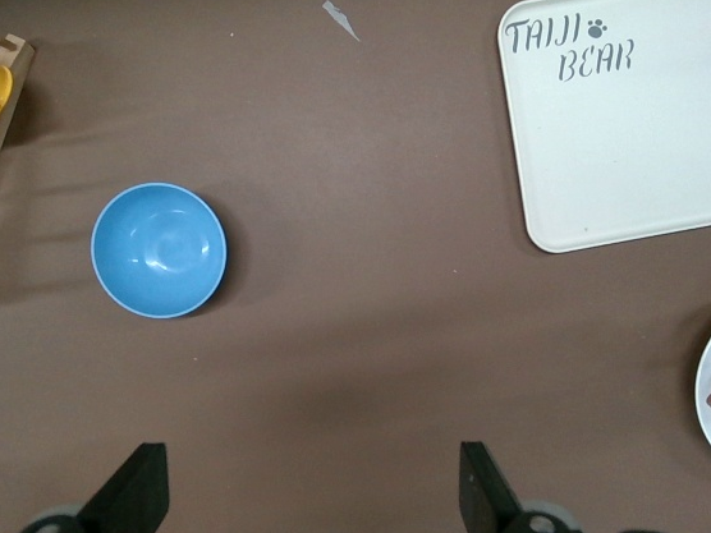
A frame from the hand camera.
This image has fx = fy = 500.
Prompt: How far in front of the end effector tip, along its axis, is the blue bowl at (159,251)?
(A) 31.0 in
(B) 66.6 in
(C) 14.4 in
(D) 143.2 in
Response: (C) 14.4 in

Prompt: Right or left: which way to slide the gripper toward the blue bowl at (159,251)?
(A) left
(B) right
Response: (A) left

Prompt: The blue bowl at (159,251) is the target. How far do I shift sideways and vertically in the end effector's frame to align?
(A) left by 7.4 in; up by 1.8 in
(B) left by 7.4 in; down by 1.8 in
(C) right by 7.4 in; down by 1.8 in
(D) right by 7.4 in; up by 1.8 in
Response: (A) left by 7.4 in; up by 1.8 in

